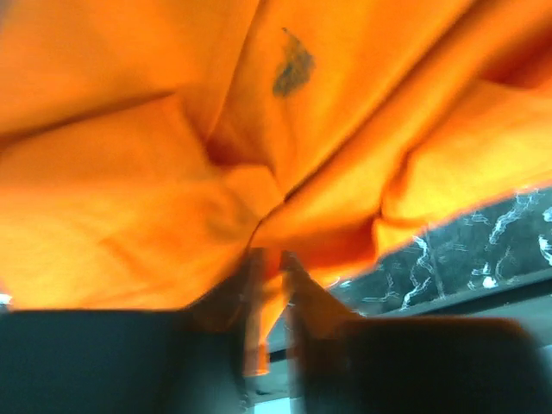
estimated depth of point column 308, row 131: 122 millimetres
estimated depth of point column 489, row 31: 96 millimetres
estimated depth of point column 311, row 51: 107 millimetres
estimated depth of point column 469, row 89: 106 millimetres
